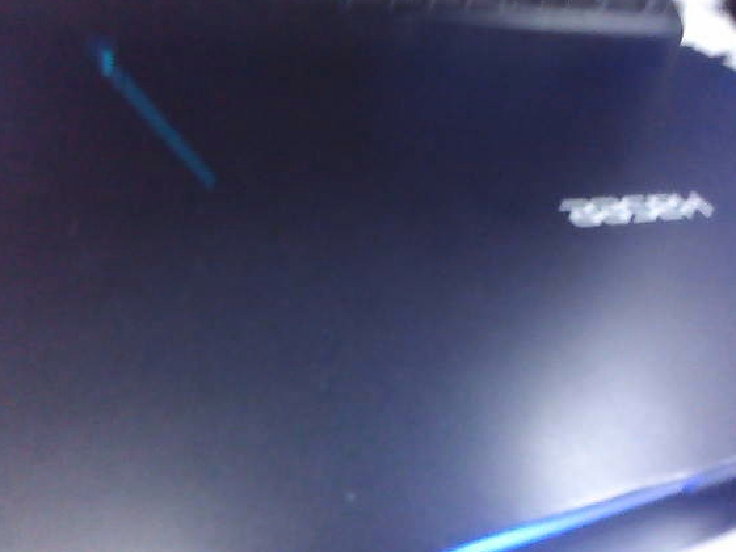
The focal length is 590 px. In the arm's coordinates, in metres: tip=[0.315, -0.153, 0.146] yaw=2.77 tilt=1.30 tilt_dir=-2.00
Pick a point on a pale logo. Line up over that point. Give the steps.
Pale logo: pixel (636, 210)
Spot straight below the gripper: below the image
Gap right in the image: about 0.116 m
Gap up in the image: about 0.153 m
Image right, in the arm's axes = (cos(yaw), sin(yaw)) = (cos(2.77), sin(2.77)) = (-0.932, 0.363)
Image up, in the arm's axes = (-sin(yaw), cos(yaw)) = (-0.363, -0.932)
Move = gap right * image right + gap up * image up = 0.116 * (-0.932, 0.363) + 0.153 * (-0.363, -0.932) = (-0.164, -0.100) m
Target = tip + move = (0.315, -0.153) + (-0.164, -0.100) = (0.151, -0.253) m
Length of the move = sqrt((-0.164)^2 + (-0.100)^2) = 0.192 m
Already lined up (within 0.02 m)? 0.192 >= 0.02, so no
